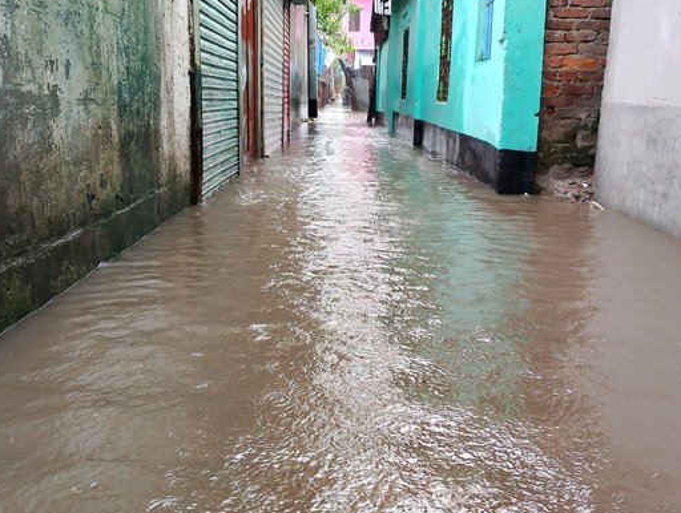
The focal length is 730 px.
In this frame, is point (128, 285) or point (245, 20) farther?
point (245, 20)

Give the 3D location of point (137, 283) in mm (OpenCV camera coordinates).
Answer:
(-978, 131, 3527)

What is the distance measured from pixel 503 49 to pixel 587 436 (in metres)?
5.50

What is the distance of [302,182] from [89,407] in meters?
5.59

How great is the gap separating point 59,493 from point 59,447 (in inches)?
9.2

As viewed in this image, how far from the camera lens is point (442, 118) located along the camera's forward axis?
36.0 feet

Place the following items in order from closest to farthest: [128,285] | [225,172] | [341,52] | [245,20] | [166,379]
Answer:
[166,379] < [128,285] < [225,172] < [245,20] < [341,52]

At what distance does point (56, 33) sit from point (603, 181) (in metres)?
4.87

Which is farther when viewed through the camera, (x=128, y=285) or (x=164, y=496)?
(x=128, y=285)

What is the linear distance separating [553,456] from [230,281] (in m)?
2.03

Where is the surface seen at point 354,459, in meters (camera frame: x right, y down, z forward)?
(0.04, 0.53, 1.92)

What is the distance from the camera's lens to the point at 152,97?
4715mm

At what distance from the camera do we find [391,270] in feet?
12.8

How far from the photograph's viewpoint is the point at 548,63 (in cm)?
681

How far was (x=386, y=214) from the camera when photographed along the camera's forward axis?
572 cm

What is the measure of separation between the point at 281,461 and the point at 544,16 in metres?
5.92

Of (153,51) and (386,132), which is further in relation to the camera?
(386,132)

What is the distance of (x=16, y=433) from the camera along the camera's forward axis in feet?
6.56

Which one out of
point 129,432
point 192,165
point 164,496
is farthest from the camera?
point 192,165

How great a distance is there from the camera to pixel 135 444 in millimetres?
1964

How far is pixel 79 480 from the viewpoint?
1782 millimetres

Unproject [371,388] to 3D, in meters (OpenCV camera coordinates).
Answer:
(0.10, 0.43, 2.36)

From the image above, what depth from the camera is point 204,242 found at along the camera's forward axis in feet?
14.8
